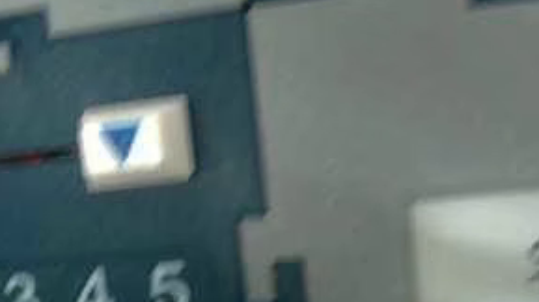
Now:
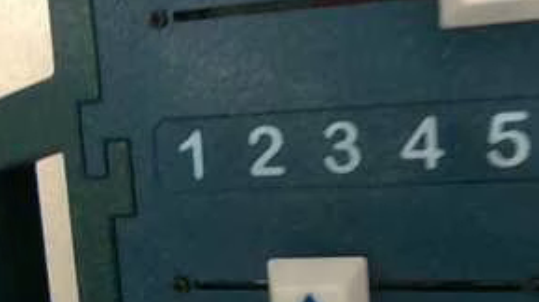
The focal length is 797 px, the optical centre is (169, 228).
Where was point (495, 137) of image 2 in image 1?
[155, 290]
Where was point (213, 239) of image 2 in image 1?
out of view
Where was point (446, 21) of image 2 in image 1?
[93, 184]
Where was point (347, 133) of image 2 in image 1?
[25, 288]
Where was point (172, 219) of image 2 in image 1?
out of view
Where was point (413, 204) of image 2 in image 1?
out of view
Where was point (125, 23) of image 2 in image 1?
out of view
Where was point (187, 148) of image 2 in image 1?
out of view
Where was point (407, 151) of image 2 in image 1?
out of view
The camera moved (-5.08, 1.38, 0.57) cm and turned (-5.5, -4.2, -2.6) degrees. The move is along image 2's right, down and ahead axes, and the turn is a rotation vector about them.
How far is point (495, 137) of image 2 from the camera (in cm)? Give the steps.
Same point in image 1: (155, 290)
Lens distortion: small
Corrected for the turn = (155, 290) rotated by (5.5, 4.2, 2.6) degrees = (212, 214)
Parallax in x = 212 - 495 = -283 px
Pixels from centre = 212 - 169 = 43 px
Depth = (focal length * move right - pixels from centre * move ahead) / parallax = (797 * (-5.08) - 43 * 0.57) / (-283) = (-4048.76 - 24.51) / (-283) = -4073.27 / (-283) = 14.4 cm
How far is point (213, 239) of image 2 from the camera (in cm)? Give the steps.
Same point in image 1: out of view, so can't triangulate
Depth by eye ~ 16.4 cm
